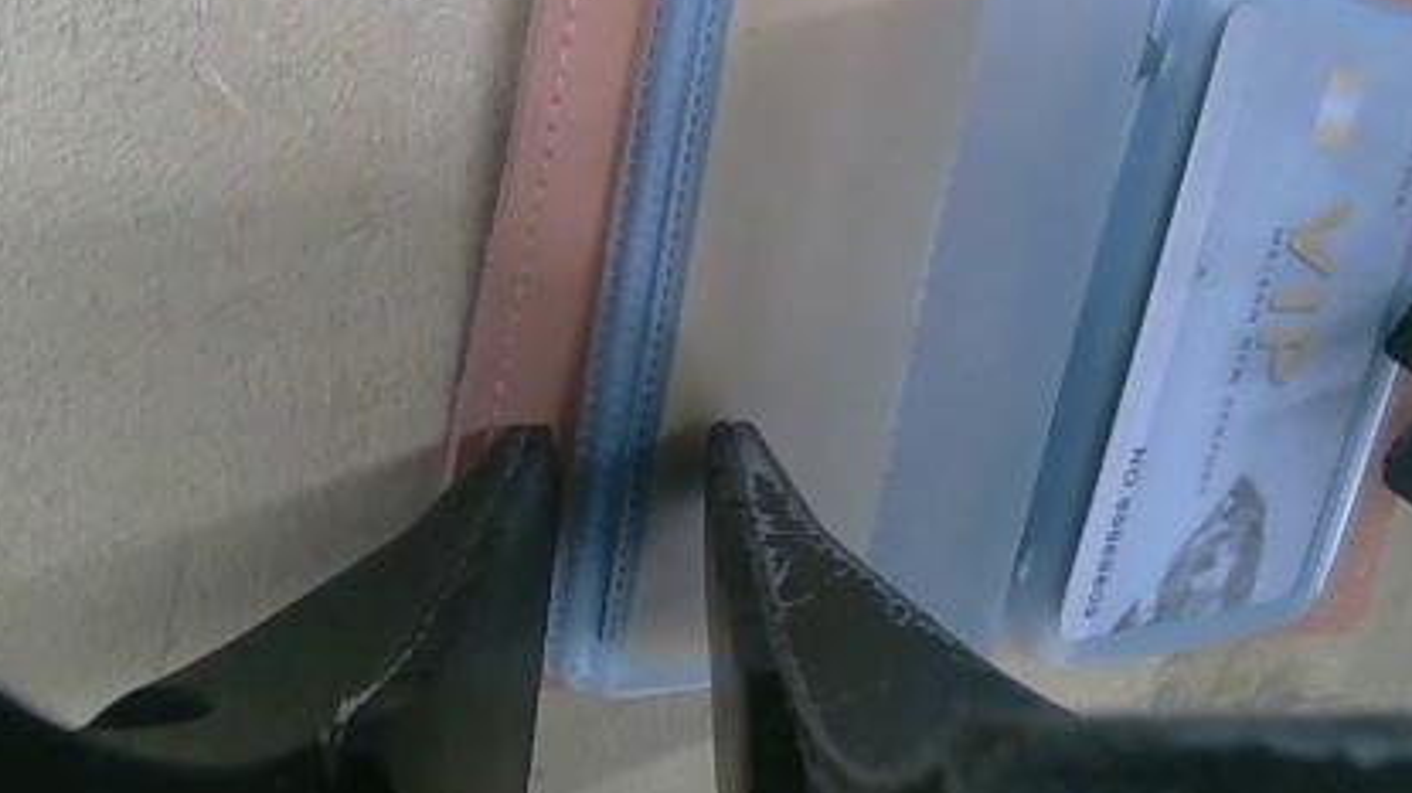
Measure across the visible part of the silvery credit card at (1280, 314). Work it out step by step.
Physical size ≈ 9.5 cm
Opposite edges: (1183, 648), (1372, 5)
Apparent size = √((1372 − 1183)² + (648 − 5)²) = 670 px
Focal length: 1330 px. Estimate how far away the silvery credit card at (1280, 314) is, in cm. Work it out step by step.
Distance from the camera = focal length × physical size ÷ apparent size = 1330 × 9.5 ÷ 670 = 18.9 cm
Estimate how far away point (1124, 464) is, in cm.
17.4
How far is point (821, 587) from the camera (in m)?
0.095
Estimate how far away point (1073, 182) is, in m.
0.167
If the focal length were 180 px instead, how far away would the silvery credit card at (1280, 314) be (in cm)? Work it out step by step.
Distance from the camera = focal length × physical size ÷ apparent size = 180 × 9.5 ÷ 670 = 2.6 cm
